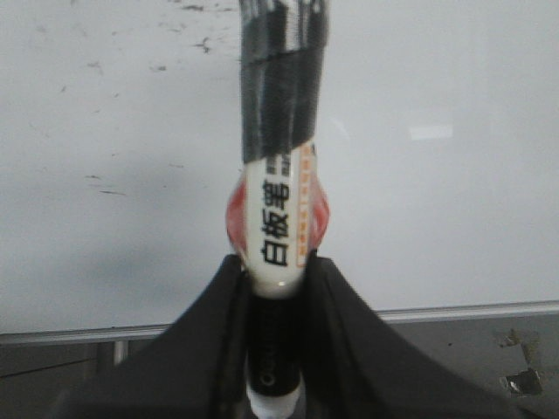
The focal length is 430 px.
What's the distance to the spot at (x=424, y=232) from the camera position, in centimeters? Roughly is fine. 29 centimeters
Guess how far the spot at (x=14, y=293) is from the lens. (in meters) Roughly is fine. 0.30 meters
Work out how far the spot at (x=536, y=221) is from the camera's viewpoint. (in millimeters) 282 millimeters
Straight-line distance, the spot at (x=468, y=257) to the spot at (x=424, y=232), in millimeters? 43 millimeters
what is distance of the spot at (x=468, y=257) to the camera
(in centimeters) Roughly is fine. 31 centimeters
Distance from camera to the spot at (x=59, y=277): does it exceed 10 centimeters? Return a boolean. true
